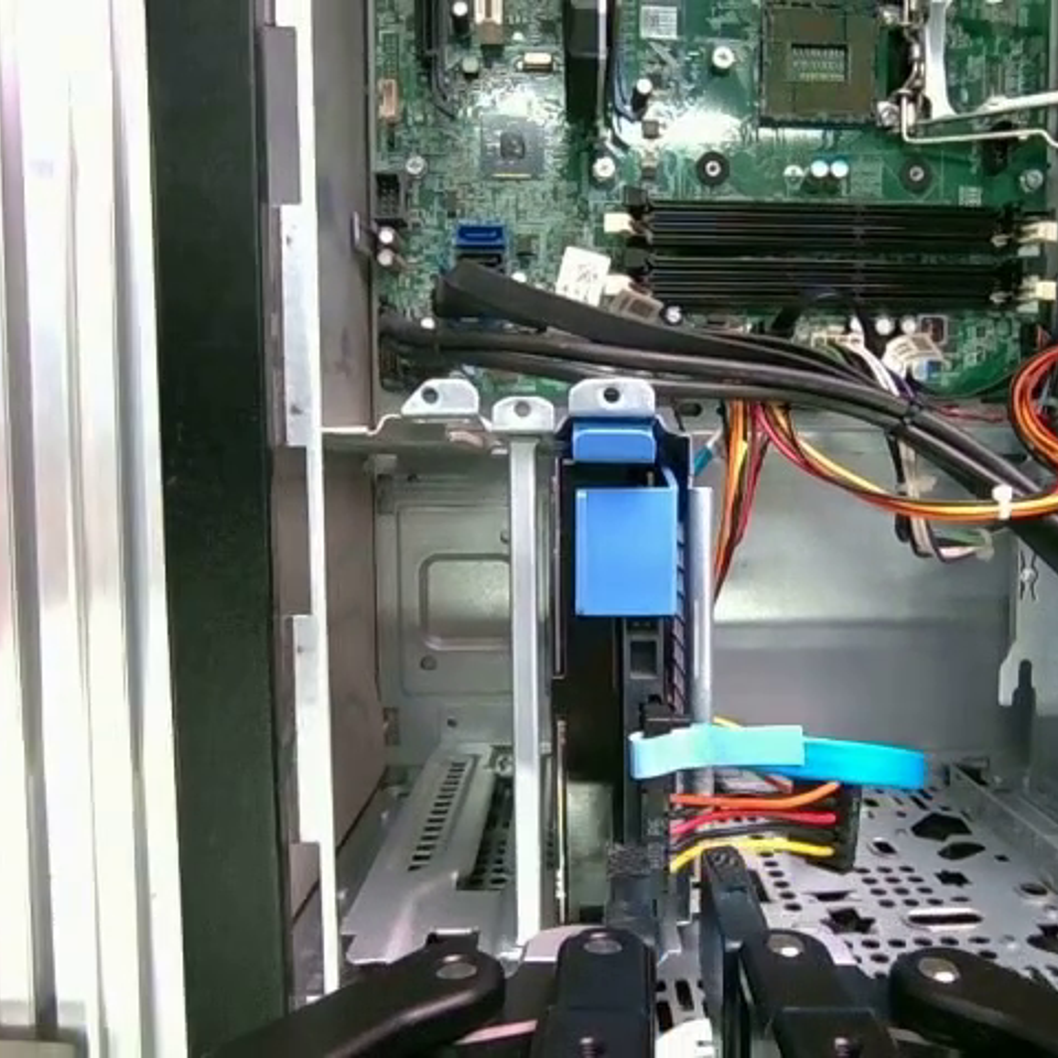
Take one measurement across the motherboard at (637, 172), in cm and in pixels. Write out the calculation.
Physical span ~ 24.3 cm
Edge pixels: (373, 150), (1041, 208)
Span in pixels = sqrt((1041 - 373)**2 + (208 - 150)**2) = 671 px
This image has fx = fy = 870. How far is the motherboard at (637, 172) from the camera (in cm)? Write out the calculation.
Distance = focal length * physical span / span in pixels = 870 * 24.3 / 671 = 31.5 cm
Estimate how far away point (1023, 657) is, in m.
0.289
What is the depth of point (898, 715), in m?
0.349
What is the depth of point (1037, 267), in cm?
31.0
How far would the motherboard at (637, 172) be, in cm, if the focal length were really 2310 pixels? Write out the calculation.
Distance = focal length * physical span / span in pixels = 2310 * 24.3 / 671 = 83.7 cm
